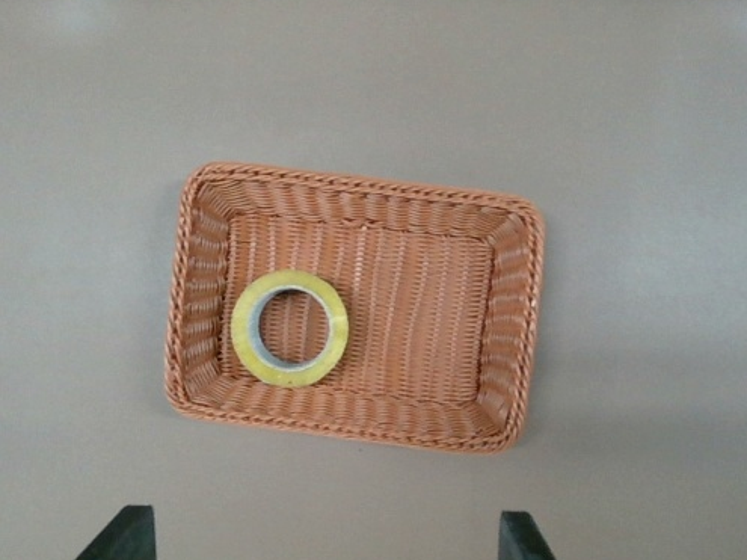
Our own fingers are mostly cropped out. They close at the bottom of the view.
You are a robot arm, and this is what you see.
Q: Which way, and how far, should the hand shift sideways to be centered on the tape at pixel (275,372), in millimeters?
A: left by 78 mm
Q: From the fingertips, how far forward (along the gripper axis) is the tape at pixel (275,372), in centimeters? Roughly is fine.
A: roughly 40 cm
